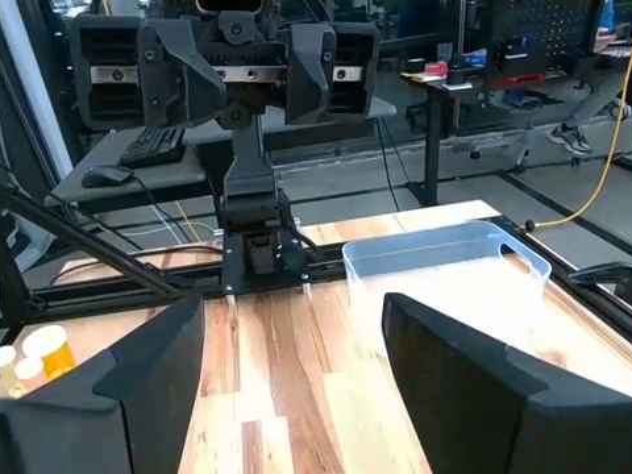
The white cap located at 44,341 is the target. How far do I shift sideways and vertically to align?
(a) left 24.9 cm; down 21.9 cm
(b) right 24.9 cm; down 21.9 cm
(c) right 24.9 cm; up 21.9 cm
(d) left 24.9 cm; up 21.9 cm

a

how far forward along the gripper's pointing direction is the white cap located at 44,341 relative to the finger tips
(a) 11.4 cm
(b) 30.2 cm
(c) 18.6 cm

b

